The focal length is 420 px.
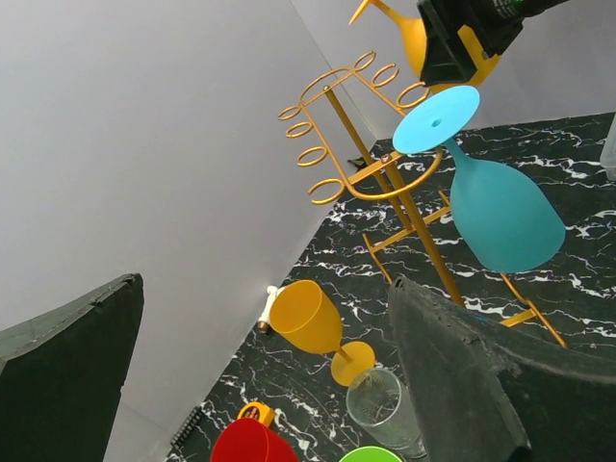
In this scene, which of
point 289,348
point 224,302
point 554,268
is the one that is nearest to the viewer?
point 554,268

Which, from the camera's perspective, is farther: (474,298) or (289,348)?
(289,348)

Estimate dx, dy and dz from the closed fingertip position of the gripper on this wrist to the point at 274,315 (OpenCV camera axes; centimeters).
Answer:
(-3.1, 9.8, 42.7)

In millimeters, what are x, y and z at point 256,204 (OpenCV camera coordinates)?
(-105, -53, 832)

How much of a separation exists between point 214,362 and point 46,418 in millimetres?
749

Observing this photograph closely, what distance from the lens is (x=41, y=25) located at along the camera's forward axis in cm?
55.6

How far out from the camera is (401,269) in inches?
28.47

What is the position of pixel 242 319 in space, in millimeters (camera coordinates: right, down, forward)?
(-133, 177, 827)

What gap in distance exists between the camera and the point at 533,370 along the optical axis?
7.4cm

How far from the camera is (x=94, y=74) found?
2.006 ft

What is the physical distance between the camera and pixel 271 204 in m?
0.857

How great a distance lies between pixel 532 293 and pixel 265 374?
43.9 centimetres

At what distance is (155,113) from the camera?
0.681m

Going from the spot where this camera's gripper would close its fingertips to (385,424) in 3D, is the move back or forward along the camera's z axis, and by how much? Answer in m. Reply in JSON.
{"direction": "forward", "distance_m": 0.297}

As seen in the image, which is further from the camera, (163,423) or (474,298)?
(163,423)

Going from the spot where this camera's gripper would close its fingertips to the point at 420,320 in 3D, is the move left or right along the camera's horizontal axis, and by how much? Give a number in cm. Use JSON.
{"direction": "right", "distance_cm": 4.8}

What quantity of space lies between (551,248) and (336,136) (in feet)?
2.094

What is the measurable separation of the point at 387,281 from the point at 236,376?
12.97 inches

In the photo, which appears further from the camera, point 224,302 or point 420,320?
point 224,302

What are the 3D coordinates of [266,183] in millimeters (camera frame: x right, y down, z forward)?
(-87, -97, 846)

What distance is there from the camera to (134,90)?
653 millimetres

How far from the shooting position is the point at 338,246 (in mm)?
862

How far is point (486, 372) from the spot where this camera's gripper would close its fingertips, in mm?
81

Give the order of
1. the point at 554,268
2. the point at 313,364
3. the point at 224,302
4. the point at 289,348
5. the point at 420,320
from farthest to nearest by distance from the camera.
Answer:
the point at 224,302, the point at 289,348, the point at 313,364, the point at 554,268, the point at 420,320

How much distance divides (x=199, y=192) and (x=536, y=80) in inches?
23.84

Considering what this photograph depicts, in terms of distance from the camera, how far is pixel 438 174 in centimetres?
83.9

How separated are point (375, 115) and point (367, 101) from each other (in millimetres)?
43
